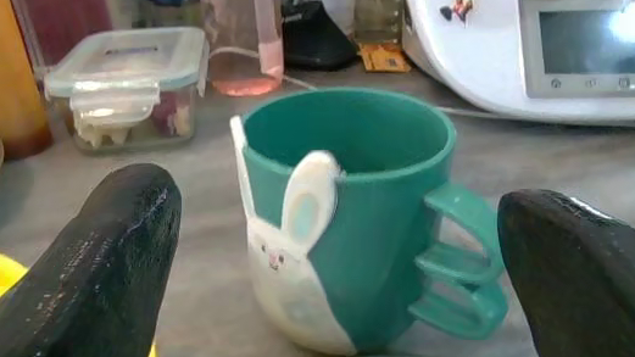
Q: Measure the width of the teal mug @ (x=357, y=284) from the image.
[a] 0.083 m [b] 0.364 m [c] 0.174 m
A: [a]
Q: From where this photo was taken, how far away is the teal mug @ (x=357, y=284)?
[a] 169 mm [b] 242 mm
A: [a]
